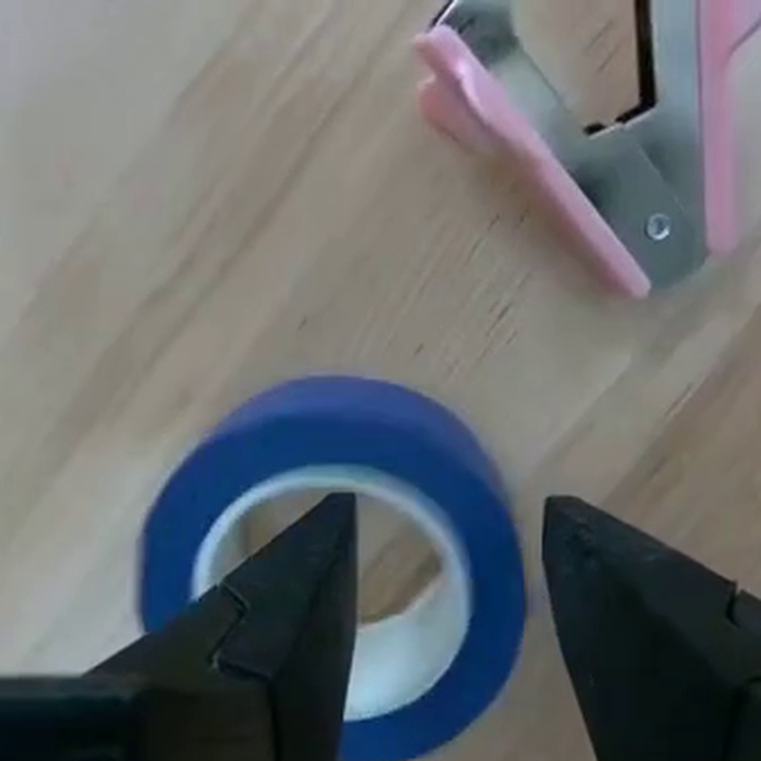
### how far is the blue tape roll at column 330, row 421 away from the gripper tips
around 26 mm

